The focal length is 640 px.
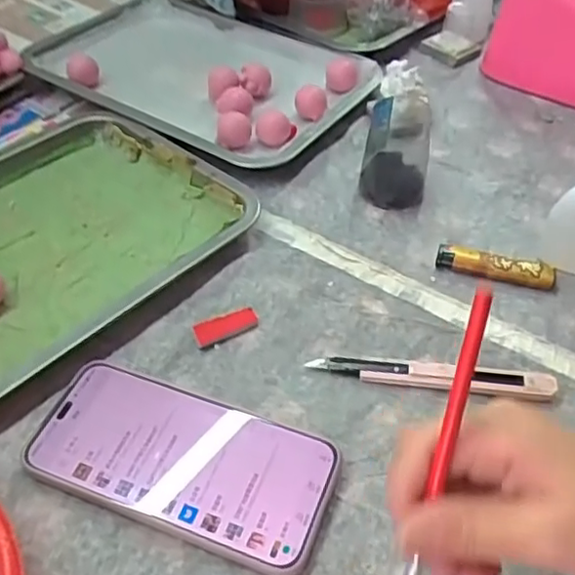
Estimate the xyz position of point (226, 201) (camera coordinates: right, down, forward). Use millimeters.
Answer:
(-47, -66, 496)

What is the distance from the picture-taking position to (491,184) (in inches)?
20.59

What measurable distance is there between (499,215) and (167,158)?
27.2 cm

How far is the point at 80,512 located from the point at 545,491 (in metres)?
0.232

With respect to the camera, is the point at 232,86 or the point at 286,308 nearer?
the point at 286,308

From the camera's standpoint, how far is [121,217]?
0.500 m

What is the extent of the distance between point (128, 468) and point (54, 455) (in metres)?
0.041

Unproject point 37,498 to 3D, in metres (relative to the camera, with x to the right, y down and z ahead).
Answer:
(-0.132, 0.112, 0.340)

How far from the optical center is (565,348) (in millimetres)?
406

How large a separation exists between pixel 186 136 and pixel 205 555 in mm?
347

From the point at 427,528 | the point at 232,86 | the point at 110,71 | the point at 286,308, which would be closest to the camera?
the point at 427,528

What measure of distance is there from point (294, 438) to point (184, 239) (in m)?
0.193

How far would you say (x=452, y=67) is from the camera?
2.223 feet

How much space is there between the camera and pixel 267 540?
0.313 metres

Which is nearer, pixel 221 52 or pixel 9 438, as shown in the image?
pixel 9 438

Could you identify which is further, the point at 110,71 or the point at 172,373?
the point at 110,71

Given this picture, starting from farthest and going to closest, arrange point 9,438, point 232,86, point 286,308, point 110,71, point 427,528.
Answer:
point 110,71
point 232,86
point 286,308
point 9,438
point 427,528

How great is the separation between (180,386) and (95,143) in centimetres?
27.9

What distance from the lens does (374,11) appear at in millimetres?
697

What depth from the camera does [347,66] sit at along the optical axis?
24.27 inches

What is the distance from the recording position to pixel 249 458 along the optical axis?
1.124ft

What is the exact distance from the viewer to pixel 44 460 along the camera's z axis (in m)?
0.343

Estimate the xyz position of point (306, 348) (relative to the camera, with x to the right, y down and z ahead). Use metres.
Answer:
(0.012, 0.038, 0.406)
